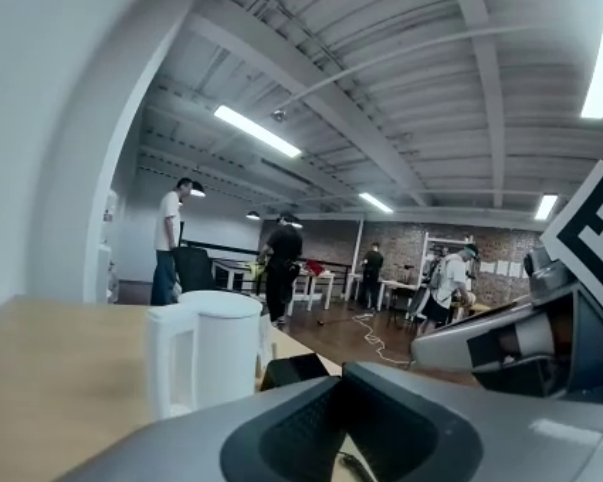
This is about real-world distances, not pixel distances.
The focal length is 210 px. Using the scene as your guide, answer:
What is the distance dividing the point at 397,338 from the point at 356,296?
238.1 cm

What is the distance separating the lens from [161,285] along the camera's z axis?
8.480ft

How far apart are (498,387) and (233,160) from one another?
5568mm

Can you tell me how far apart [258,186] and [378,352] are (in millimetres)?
4585

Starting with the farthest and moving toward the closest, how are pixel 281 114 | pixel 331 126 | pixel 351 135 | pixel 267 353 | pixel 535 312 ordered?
pixel 331 126
pixel 351 135
pixel 281 114
pixel 267 353
pixel 535 312

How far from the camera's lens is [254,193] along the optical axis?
5761 mm

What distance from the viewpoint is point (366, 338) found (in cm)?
281.5

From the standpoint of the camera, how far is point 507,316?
0.283 ft

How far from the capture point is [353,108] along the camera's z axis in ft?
7.600

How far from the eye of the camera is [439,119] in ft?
6.898

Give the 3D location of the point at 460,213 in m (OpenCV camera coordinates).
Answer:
(3.616, -0.706, 4.091)

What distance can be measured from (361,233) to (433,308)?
3630 millimetres

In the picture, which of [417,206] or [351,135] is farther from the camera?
[417,206]

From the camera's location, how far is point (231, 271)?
283.6 centimetres

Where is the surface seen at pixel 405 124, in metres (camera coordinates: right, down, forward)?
(1.301, -1.574, 2.425)

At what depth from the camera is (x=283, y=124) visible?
315.5 cm

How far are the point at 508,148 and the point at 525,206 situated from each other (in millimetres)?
2235

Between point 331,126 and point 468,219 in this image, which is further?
point 468,219

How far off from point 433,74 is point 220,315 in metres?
2.494

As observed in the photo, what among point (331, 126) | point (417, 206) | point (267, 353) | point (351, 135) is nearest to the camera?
point (267, 353)

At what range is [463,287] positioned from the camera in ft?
6.919

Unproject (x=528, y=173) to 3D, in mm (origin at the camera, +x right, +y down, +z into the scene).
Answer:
(3516, -1182, 2195)

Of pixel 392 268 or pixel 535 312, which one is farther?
pixel 392 268
